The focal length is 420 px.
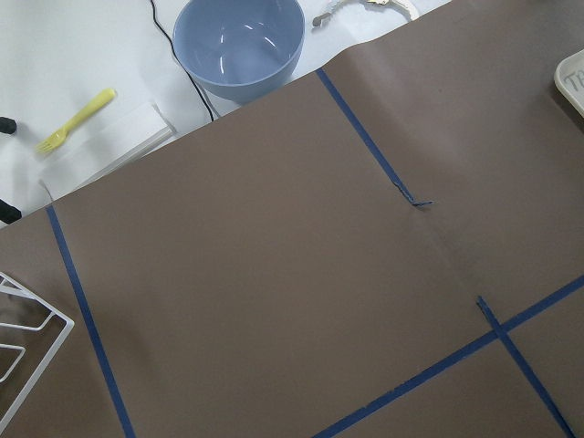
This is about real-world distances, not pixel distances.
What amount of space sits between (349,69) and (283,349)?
1.228 feet

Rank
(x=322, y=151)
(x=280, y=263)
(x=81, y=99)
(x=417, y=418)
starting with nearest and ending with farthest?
1. (x=417, y=418)
2. (x=280, y=263)
3. (x=322, y=151)
4. (x=81, y=99)

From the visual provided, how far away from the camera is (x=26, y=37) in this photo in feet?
2.48

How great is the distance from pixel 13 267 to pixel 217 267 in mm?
257

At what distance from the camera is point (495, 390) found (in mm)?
437

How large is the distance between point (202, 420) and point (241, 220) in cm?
22.6

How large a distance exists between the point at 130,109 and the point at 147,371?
0.43m

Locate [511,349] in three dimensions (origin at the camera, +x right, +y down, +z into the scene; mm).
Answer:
(232, 135, 449)

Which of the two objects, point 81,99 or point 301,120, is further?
point 81,99

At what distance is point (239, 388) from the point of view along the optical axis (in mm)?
457

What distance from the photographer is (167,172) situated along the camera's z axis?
0.55 metres

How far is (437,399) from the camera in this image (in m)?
0.44

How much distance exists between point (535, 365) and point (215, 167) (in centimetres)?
42.7

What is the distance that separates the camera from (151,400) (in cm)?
46.1

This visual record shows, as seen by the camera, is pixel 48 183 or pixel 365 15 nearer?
pixel 48 183

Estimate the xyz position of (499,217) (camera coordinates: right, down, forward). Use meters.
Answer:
(0.242, -0.005, 0.496)

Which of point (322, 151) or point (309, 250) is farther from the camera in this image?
point (322, 151)

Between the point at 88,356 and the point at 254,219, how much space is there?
244 millimetres

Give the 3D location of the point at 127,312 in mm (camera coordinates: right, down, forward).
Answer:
(-192, 106, 494)

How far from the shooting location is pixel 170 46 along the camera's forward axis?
72.9cm

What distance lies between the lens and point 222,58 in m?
0.68

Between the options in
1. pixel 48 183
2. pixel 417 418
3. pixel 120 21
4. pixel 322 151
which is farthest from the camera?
pixel 120 21

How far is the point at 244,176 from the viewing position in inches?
21.15
